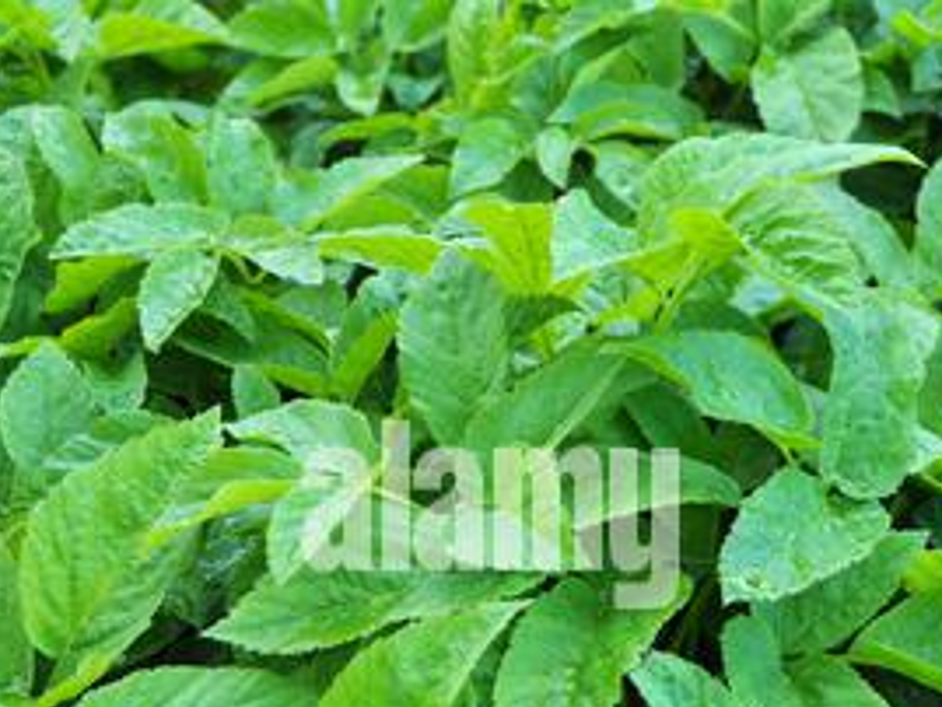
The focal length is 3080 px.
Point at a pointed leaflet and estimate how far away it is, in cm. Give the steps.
Location: (351, 603)
Edges: (211, 628), (537, 575)
Size in the image = sqrt((537 - 211)**2 + (628 - 575)**2) = 330 px
Real size ~ 6.5 cm
Distance = focal length * real size / size in the image = 3080 * 6.5 / 330 = 60.7 cm
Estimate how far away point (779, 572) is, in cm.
61.5
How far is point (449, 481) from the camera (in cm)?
64.1
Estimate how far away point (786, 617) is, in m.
0.634
